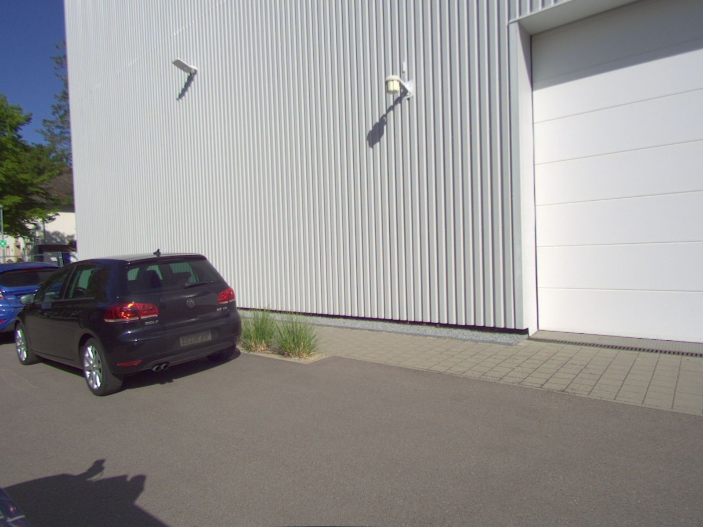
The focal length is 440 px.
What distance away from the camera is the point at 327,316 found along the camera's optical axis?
878 cm

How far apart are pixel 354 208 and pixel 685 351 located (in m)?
5.16

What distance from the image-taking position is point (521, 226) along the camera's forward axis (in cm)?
628

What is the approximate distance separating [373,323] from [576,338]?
312 centimetres

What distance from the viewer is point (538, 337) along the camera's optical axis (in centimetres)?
646

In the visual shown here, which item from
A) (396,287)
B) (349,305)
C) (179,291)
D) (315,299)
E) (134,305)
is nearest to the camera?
(134,305)

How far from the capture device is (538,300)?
6.72 meters

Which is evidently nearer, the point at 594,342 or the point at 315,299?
the point at 594,342

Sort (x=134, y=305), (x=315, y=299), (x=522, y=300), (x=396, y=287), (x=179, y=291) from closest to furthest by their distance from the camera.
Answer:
(x=134, y=305) < (x=179, y=291) < (x=522, y=300) < (x=396, y=287) < (x=315, y=299)

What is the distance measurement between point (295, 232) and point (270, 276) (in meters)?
1.21

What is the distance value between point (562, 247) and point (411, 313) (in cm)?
247

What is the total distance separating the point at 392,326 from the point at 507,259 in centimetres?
215

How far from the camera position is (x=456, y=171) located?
22.3 feet

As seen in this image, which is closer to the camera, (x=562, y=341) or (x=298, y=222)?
(x=562, y=341)

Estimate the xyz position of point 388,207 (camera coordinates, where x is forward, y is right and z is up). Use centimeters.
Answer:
(762, 63, 95)

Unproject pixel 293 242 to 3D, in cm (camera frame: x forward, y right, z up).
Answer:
(903, -120, 43)

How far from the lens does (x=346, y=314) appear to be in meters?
8.26

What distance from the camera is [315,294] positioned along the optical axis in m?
8.70

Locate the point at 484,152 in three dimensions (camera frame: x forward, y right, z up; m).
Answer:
(6.56, 1.95, 1.58)

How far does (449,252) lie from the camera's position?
698cm

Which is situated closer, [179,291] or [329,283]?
[179,291]

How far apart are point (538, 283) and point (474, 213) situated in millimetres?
1423

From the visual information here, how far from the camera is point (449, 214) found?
273 inches
